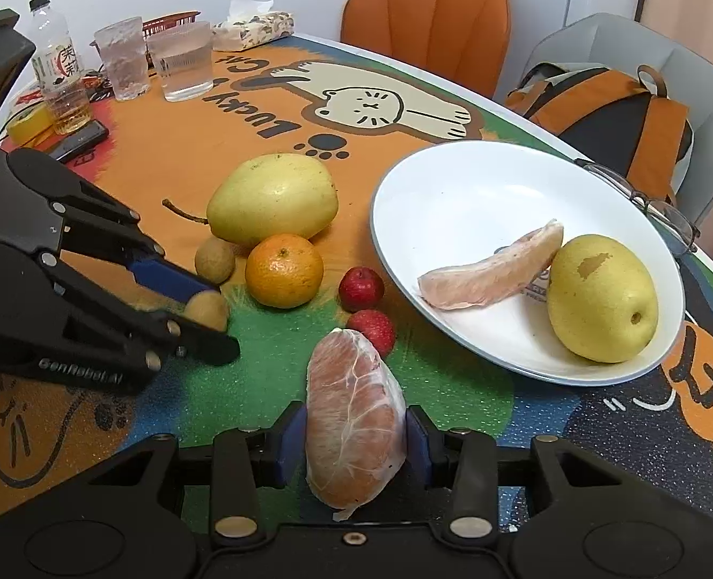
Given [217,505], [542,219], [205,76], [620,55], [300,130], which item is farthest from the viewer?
[620,55]

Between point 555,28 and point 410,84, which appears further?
point 555,28

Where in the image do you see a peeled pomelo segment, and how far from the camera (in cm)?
(355, 418), 13.2 cm

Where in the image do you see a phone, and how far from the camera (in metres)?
[78,142], 0.383 metres

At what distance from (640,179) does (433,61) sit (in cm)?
74.2

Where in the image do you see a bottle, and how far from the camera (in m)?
(60,69), 0.371 m

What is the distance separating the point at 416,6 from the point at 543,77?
20.36 inches

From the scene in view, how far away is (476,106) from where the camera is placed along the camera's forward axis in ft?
1.41

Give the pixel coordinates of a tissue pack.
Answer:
(255, 29)

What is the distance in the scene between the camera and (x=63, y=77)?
0.38 m

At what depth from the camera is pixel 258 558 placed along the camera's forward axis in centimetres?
4.8

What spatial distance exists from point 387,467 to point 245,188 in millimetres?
165

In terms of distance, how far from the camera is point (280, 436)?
102mm

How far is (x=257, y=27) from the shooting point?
596 mm

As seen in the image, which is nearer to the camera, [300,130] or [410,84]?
[300,130]

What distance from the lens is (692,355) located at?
20.2 cm

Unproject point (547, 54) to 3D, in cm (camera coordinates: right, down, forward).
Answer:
(38.3, -48.2, 64.0)

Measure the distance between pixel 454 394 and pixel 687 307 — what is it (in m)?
0.21

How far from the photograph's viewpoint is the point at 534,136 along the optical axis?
0.39 m

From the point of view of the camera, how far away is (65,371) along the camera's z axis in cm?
10.4

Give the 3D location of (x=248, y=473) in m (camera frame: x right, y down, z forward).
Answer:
(-0.022, 0.036, 0.072)
